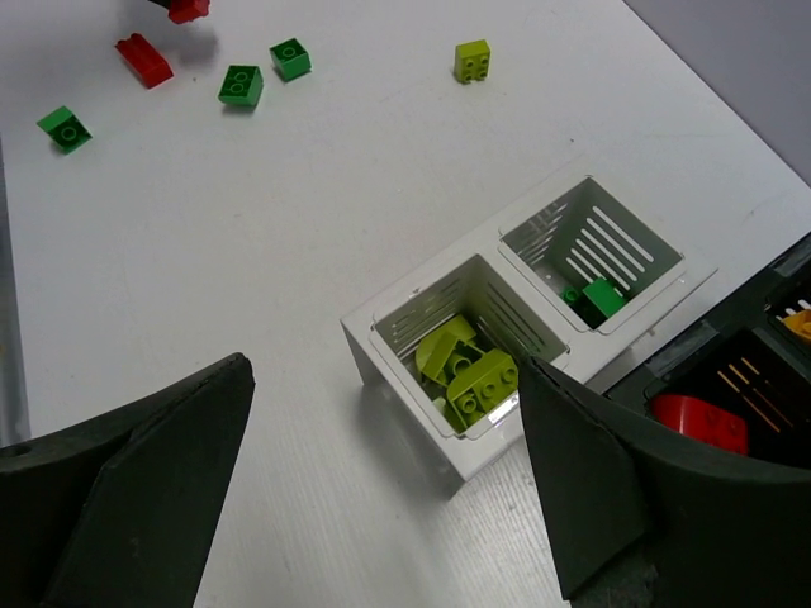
> With the gripper opened to 0.03 metres, will the green brick @ (243, 82) fit between the fingers? Format: JSON
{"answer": false}
> What depth does the camera see the green lego @ (69, 133) at, in metres? A rough figure will do. Format: JSON
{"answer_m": 0.50}
> what is distance of the green brick @ (243, 82) to the camera
Measure in metres. A rough figure will do. Format: JSON
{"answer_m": 0.51}
